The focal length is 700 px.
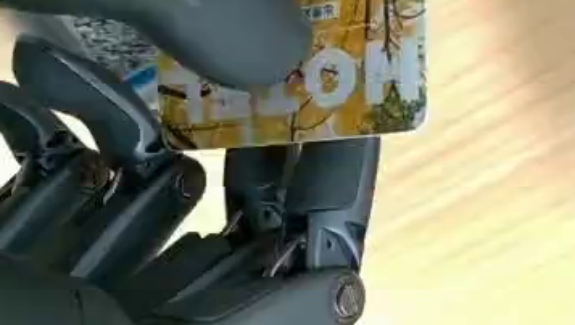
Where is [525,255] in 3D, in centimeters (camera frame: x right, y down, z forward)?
(8.7, 3.4, 25.4)

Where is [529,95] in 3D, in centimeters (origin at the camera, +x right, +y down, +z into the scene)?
(7.6, -2.1, 21.7)

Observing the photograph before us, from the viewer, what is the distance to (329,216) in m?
0.14

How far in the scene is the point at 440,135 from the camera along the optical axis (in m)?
0.22

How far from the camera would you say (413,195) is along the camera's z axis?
0.23m

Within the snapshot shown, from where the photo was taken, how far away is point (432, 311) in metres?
0.26

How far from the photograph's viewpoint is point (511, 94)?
0.710 ft

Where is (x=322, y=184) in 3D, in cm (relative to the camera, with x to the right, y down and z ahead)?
(0.7, 0.4, 13.7)

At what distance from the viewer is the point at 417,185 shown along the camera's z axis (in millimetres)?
232

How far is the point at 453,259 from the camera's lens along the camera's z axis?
25.1 cm

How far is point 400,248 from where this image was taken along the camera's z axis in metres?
0.25

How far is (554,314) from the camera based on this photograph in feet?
0.89
